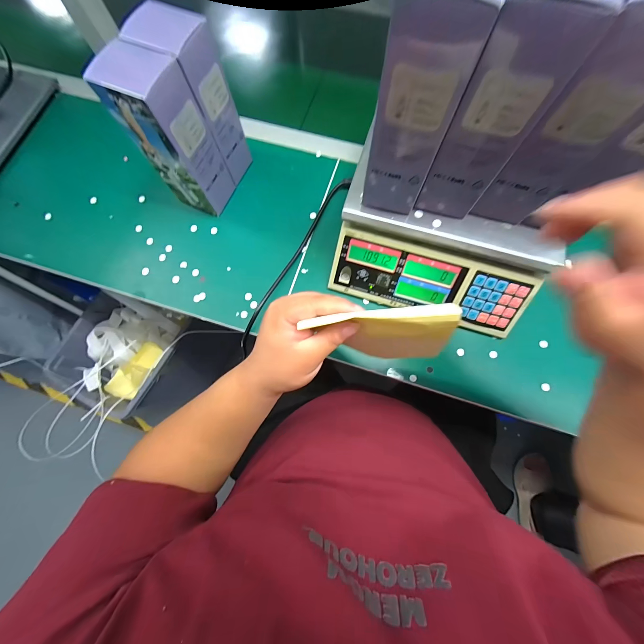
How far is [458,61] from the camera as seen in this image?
19.2cm

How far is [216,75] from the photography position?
353mm

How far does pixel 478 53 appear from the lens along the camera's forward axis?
0.187m

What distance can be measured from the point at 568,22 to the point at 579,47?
0.018m

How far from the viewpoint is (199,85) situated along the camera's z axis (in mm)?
337

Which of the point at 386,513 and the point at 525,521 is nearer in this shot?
the point at 386,513

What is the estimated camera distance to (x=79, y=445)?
594 mm

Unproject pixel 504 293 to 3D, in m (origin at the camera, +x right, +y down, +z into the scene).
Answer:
(0.246, -0.039, 0.366)

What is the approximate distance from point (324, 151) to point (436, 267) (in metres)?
0.314

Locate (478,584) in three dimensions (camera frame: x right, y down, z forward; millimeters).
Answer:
(110, 186, 192)

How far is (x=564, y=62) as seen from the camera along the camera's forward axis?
186 millimetres

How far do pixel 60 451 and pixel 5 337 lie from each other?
13.37 inches

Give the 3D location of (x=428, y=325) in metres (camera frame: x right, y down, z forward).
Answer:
(0.090, 0.003, 0.230)

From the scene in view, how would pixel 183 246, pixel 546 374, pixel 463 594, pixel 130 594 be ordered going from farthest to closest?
pixel 183 246 > pixel 546 374 > pixel 463 594 > pixel 130 594

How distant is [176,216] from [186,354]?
14.57 inches

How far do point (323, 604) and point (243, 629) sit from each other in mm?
49

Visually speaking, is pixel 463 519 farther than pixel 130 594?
Yes

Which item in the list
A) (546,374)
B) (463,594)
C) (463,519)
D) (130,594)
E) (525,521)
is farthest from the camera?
(525,521)

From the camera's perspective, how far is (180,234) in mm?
460

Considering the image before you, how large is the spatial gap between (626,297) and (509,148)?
16.5 centimetres

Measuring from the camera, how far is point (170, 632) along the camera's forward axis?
0.149 meters

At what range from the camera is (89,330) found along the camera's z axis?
711 mm

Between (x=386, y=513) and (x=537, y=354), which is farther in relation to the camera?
(x=537, y=354)
